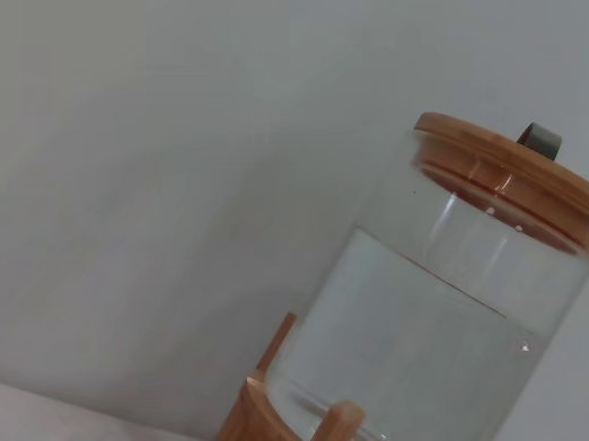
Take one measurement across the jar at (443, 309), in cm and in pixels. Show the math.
Real size ≈ 13.3 cm
Edge pixels: (344, 250), (535, 365)
Apparent size = √((535 − 344)² + (365 − 250)²) = 223 px
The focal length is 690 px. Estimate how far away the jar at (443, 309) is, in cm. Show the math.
Distance from the camera = focal length × real size ÷ apparent size = 690 × 13.3 ÷ 223 = 41.2 cm
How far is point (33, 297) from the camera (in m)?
0.504
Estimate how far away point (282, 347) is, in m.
0.466
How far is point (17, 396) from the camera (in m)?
0.499
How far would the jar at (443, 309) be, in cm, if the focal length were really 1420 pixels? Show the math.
Distance from the camera = focal length × real size ÷ apparent size = 1420 × 13.3 ÷ 223 = 84.7 cm
